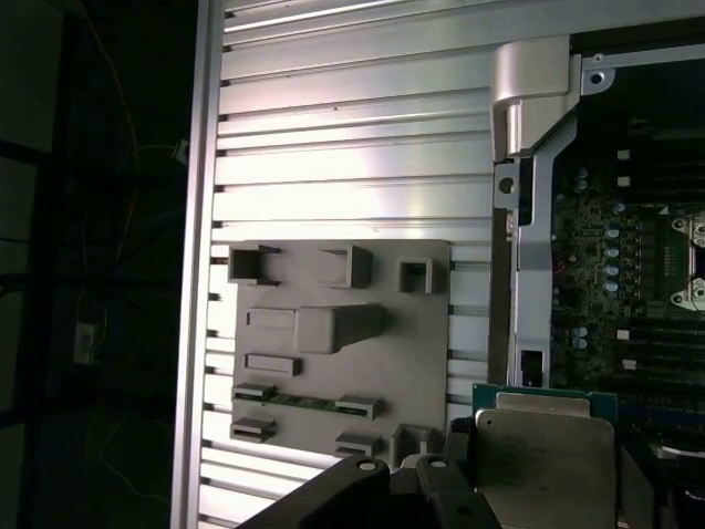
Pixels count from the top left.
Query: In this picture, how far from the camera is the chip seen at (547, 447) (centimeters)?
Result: 15 centimeters
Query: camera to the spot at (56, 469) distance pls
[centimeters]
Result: 154 centimeters
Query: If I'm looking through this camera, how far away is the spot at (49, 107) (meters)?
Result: 1.51 meters
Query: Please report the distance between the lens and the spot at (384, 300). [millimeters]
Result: 372 millimeters
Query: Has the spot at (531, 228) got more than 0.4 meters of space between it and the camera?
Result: Nope
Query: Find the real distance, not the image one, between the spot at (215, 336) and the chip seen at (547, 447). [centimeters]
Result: 35 centimeters
